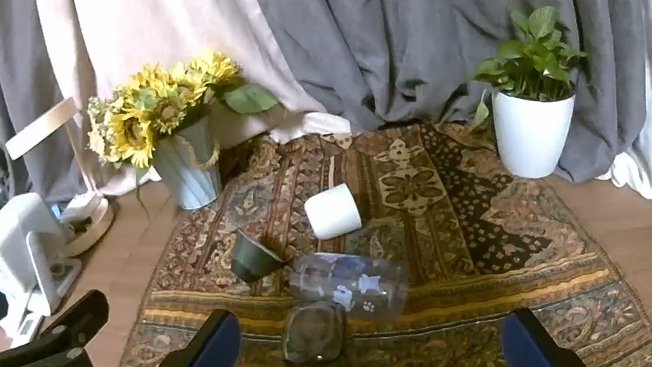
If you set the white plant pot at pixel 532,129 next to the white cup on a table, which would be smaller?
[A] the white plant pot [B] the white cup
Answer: B
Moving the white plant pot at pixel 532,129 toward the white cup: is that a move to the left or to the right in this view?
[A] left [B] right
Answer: A
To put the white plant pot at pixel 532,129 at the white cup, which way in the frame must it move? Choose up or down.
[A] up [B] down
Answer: B
